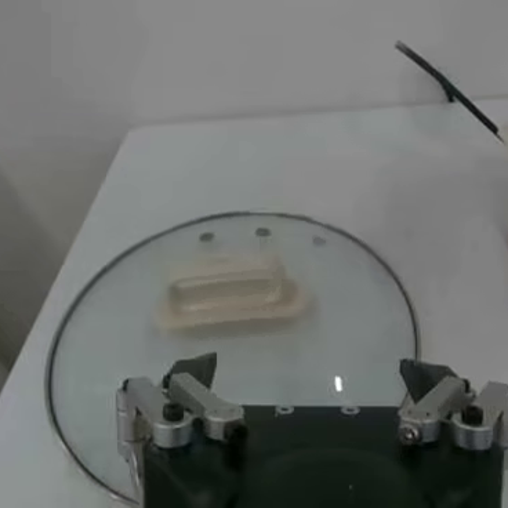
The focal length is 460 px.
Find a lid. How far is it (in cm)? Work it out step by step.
Location: (260, 287)
Edges: (48, 398), (395, 278)
Apparent size = √((395 − 48)² + (398 − 278)²) = 367 px
True size ≈ 28.4 cm
Depth = focal length × true size / apparent size = 460 × 28.4 / 367 = 35.6 cm
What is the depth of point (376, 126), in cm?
60.0
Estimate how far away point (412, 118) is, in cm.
61.1
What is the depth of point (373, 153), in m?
0.548
